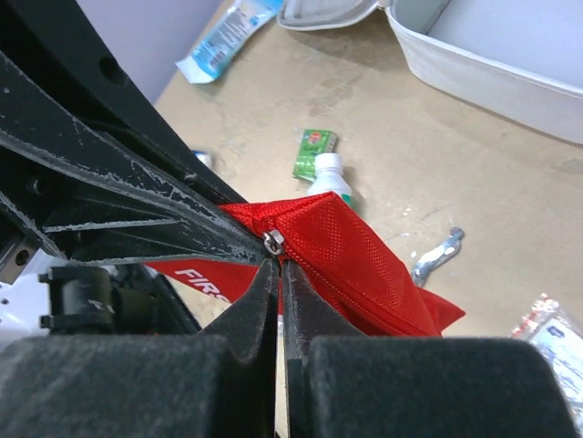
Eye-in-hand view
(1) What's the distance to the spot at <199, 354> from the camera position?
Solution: About 3.4 cm
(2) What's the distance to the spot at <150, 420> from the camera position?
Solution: About 3.0 cm
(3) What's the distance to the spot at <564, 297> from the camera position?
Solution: About 31.1 cm
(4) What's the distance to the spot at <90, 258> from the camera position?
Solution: About 15.2 cm
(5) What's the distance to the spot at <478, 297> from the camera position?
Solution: About 34.2 cm
